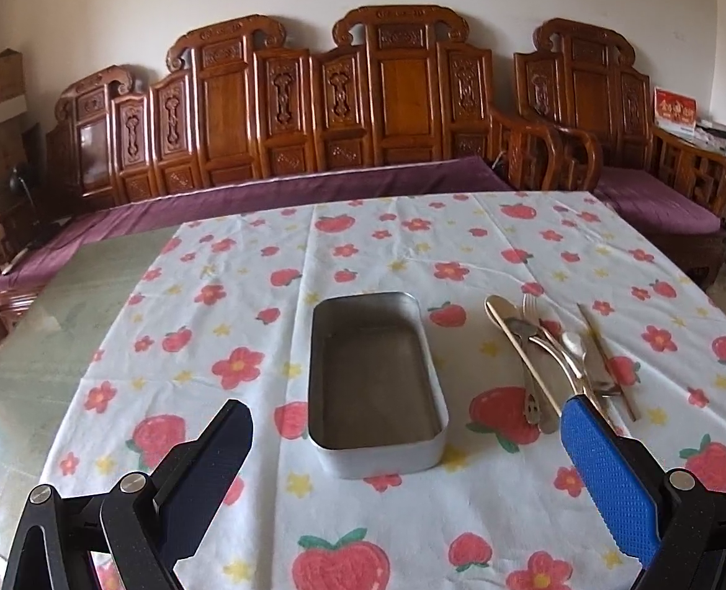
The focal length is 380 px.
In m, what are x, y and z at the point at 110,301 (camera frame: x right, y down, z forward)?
(-0.482, 0.013, 0.609)

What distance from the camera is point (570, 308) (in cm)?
48.4

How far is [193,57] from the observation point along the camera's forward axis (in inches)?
48.19

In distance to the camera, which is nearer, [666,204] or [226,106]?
[666,204]

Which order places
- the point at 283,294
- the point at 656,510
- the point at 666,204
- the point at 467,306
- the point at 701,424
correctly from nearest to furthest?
the point at 656,510 → the point at 701,424 → the point at 467,306 → the point at 283,294 → the point at 666,204

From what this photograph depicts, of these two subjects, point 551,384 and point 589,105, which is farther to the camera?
point 589,105

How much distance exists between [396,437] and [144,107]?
1665mm

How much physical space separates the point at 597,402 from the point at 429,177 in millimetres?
1045

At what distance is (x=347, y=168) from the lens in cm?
139.8

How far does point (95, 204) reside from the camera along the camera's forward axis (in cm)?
144.4

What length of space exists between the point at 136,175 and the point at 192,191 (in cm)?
32.0

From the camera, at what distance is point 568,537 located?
0.242 m

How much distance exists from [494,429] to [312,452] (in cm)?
18.3

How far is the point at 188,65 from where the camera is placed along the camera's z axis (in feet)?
4.092

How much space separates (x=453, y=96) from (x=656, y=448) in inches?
54.38

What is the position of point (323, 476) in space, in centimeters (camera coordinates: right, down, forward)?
(-4.0, 16.9, 32.8)

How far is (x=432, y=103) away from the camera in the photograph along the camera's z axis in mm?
1313

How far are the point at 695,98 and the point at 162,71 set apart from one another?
2583 mm

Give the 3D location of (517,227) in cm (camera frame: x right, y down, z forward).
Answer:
(29.7, -13.2, 69.0)

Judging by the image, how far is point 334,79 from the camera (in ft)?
4.240

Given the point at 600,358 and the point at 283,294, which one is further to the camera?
the point at 283,294

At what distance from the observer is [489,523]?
0.270 meters

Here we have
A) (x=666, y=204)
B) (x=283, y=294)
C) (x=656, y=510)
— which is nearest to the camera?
(x=656, y=510)
